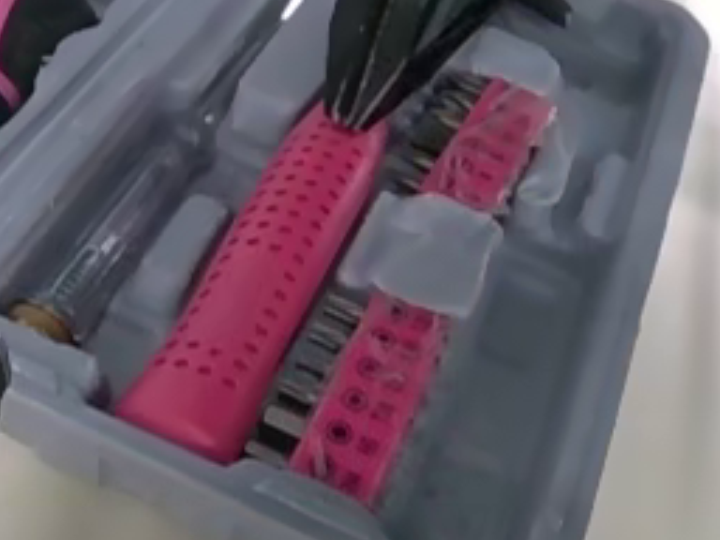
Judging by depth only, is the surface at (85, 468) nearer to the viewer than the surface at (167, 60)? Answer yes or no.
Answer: Yes.
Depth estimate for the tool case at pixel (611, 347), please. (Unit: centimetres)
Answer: 22.4 centimeters.
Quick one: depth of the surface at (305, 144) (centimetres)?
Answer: 23.8 centimeters.
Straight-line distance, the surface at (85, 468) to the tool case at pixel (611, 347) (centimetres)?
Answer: 10.6 centimeters.
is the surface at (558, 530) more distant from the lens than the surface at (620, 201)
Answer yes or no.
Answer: No.
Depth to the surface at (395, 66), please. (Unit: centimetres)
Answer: 22.3 centimeters.
